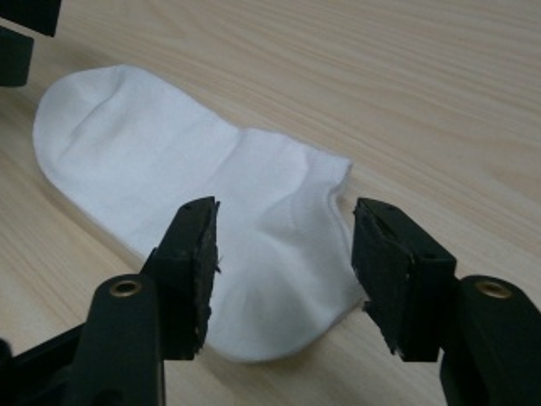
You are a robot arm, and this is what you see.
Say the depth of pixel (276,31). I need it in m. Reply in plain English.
Pixel (276,31) lies at roughly 0.243 meters from the camera.
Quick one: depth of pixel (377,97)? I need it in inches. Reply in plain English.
Looking through the camera, pixel (377,97) is about 8.0 inches away.
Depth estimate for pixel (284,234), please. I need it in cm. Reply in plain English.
Relative to the camera, pixel (284,234) sits at a depth of 14.4 centimeters.
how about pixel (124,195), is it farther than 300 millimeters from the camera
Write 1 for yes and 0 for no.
0
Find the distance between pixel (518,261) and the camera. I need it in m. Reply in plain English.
The estimated depth of pixel (518,261) from the camera is 0.149 meters.
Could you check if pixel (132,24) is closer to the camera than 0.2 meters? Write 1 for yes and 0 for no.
0
